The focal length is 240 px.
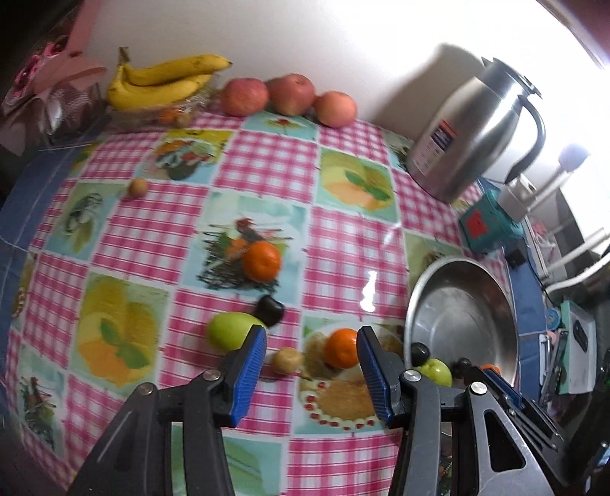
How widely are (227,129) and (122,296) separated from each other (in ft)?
0.906

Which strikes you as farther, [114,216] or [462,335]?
[462,335]

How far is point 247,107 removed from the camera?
0.297m

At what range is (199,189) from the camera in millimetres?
247

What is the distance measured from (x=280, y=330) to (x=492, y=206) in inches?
13.35

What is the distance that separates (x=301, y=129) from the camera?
0.333 meters

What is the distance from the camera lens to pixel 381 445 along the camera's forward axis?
0.595 feet

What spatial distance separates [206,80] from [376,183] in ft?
1.087

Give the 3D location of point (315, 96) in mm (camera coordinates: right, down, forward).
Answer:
(11, -296, 323)

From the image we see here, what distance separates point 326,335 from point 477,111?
14.14 inches

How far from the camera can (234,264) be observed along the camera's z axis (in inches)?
8.86

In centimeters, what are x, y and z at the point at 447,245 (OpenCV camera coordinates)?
(20.9, -3.5, 30.7)

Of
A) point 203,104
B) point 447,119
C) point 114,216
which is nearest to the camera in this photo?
point 114,216

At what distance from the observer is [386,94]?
333 mm

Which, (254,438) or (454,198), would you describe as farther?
(454,198)

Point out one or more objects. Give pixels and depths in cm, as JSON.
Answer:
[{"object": "dark fruit", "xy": [270, 309], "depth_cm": 19.6}, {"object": "steel jug", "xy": [469, 134], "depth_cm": 23.5}, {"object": "bowl", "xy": [463, 301], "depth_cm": 27.4}, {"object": "green apple", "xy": [231, 330], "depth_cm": 16.7}, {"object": "small tan fruit", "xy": [136, 187], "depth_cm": 20.9}, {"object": "teal box", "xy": [488, 227], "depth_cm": 27.5}]

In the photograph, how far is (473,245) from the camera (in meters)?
0.313

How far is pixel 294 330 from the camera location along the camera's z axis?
214mm
